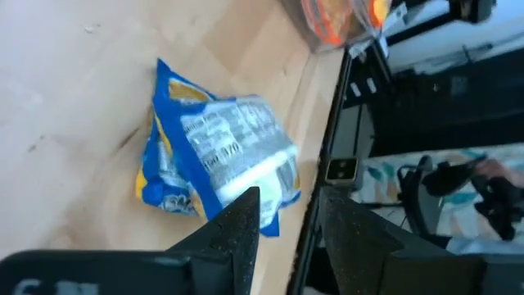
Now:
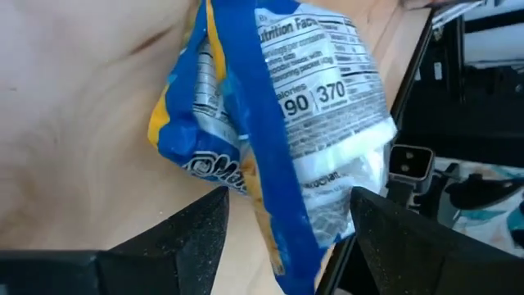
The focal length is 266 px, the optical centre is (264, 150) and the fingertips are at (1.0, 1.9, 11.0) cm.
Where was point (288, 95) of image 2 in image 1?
[207, 157]
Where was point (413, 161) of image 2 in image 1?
[346, 168]
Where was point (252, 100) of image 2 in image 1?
[188, 164]
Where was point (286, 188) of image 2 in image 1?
[216, 207]
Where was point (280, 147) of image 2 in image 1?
[207, 185]
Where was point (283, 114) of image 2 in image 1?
[206, 167]
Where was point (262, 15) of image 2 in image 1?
[184, 120]
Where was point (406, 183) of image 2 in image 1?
[343, 185]
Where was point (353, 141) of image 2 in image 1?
[249, 172]
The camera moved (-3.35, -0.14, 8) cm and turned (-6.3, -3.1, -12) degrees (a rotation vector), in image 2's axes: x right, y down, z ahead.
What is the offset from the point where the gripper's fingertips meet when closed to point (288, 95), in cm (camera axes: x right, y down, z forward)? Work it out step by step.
Match in image 1: (207, 157)
Lens distortion: small
Corrected for the turn = (207, 157) rotated by (6.3, 3.1, 12) degrees = (224, 118)
Parallax in x = 224 - 288 = -64 px
Pixels from centre = 224 - 264 = -40 px
Depth = (focal length * move right - pixels from centre * move ahead) / parallax = (266 * (-3.35) - (-40) * 8) / (-64) = (-891.1 - (-320)) / (-64) = -571.1 / (-64) = 8.9 cm
Right of the camera = (x - centre x) * depth / focal length = (288 - 264) * 8.9 / 266 = 0.8 cm
Down from the camera = (y - centre y) * depth / focal length = (95 - 150) * 8.9 / 266 = -1.8 cm
Offset = (right, down, depth) - fingertips = (0.8, -1.8, 8.9) - (1.0, 1.9, 11.0) = (-0.2, -3.7, -2.1) cm
Between the fingers? no
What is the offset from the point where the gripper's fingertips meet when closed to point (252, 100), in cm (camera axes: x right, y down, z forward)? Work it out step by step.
Match in image 1: (188, 164)
Lens distortion: small
Corrected for the turn = (188, 164) rotated by (6.3, 3.1, 12) degrees = (205, 120)
Parallax in x = 205 - 252 = -47 px
Pixels from centre = 205 - 264 = -59 px
Depth = (focal length * move right - pixels from centre * move ahead) / parallax = (266 * (-3.35) - (-59) * 8) / (-47) = (-891.1 - (-472)) / (-47) = -419.1 / (-47) = 8.9 cm
Right of the camera = (x - centre x) * depth / focal length = (252 - 264) * 8.9 / 266 = -0.4 cm
Down from the camera = (y - centre y) * depth / focal length = (100 - 150) * 8.9 / 266 = -1.7 cm
Offset = (right, down, depth) - fingertips = (-0.4, -1.7, 8.9) - (1.0, 1.9, 11.0) = (-1.4, -3.6, -2.1) cm
Between the fingers? no
